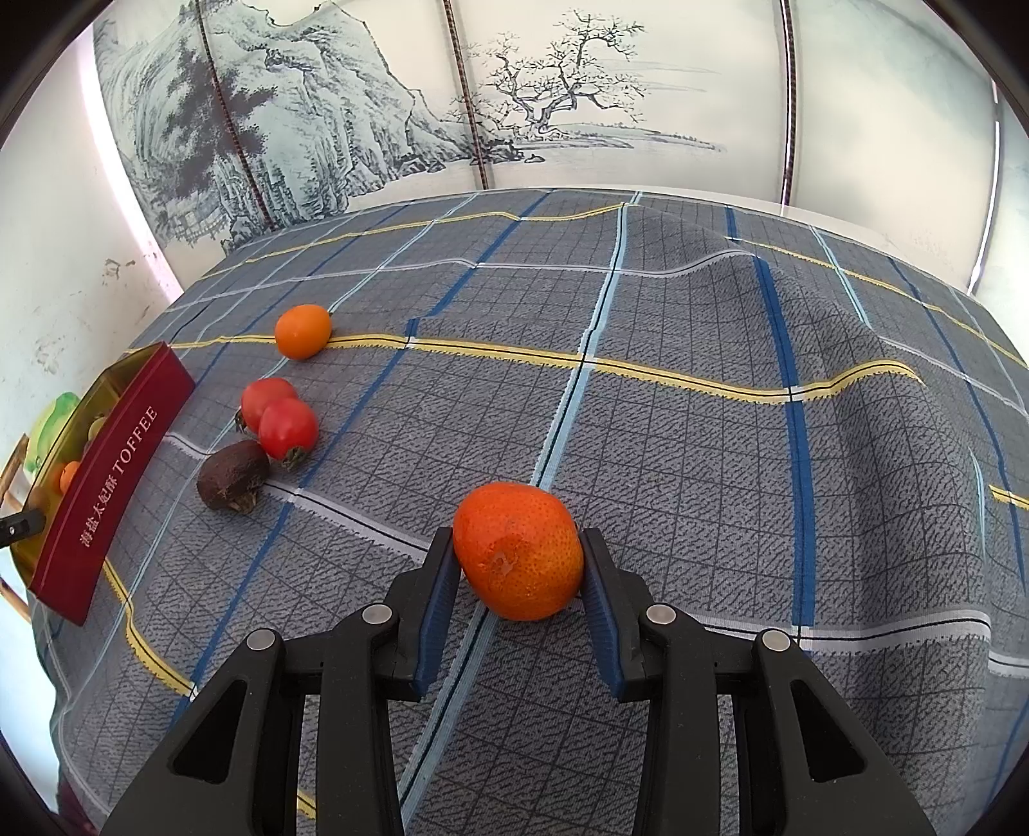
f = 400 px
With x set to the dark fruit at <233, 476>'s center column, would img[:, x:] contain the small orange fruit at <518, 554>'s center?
yes
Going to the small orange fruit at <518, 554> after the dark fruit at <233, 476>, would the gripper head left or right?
right
